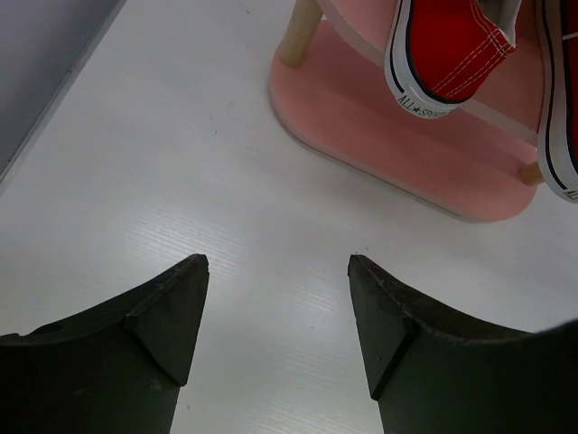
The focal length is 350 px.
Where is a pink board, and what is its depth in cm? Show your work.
Location: (456, 162)
Edge pixels: (274, 57), (524, 208)
Apparent size = sqrt((524 - 274)**2 + (208 - 57)**2) = 292 px
Real size ~ 38.3 cm
Depth = focal length * real size / apparent size = 350 * 38.3 / 292 = 45.9 cm
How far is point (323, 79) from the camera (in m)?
0.435
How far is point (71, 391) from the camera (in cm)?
6.0
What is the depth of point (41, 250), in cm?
35.1
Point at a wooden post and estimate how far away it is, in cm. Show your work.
Location: (305, 18)
Edge pixels: (287, 28), (312, 36)
Apparent size = sqrt((312 - 287)**2 + (36 - 28)**2) = 26 px
Real size ~ 2.8 cm
Depth = focal length * real size / apparent size = 350 * 2.8 / 26 = 37.7 cm
